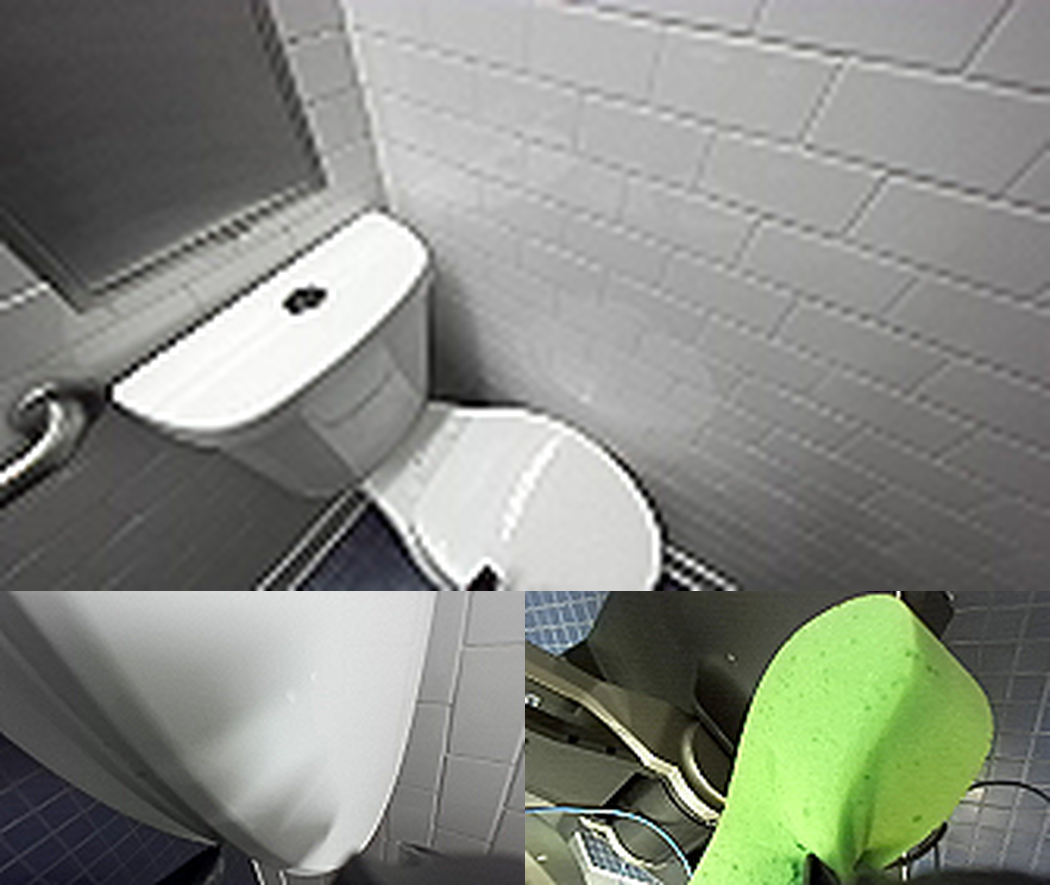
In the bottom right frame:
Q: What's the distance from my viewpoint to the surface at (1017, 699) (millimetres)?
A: Roughly 462mm.
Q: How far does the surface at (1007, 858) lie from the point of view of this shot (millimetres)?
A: Looks like 544mm.
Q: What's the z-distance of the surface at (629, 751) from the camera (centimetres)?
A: I'd estimate 25cm.
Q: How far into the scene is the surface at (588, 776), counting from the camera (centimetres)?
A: Around 26cm.
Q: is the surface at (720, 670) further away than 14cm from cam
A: yes
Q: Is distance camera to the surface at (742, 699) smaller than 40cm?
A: yes
